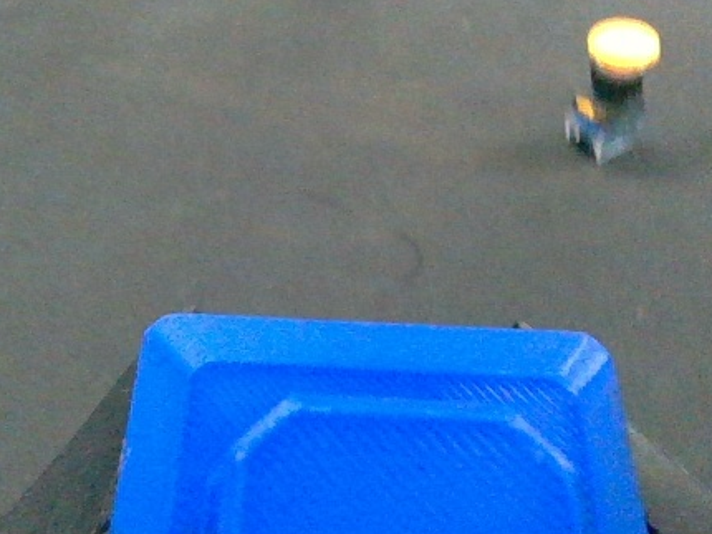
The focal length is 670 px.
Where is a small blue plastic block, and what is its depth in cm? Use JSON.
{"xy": [297, 448], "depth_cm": 6.1}
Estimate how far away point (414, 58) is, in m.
0.564
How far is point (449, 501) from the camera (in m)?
0.060
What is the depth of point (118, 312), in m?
0.395
